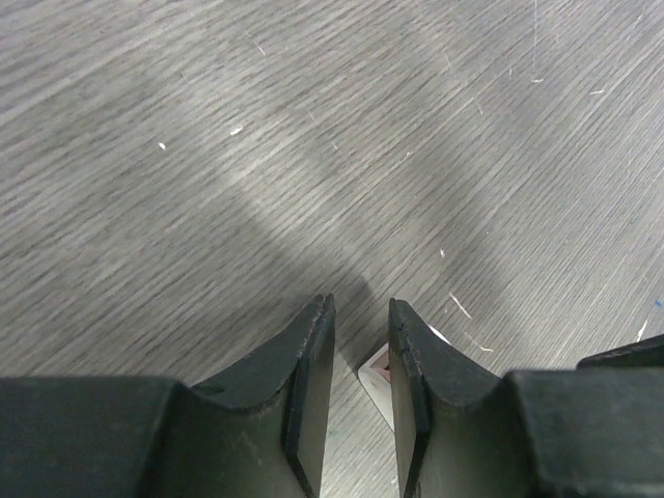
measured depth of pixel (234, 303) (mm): 140
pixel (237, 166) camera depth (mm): 138
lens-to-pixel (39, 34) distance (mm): 115
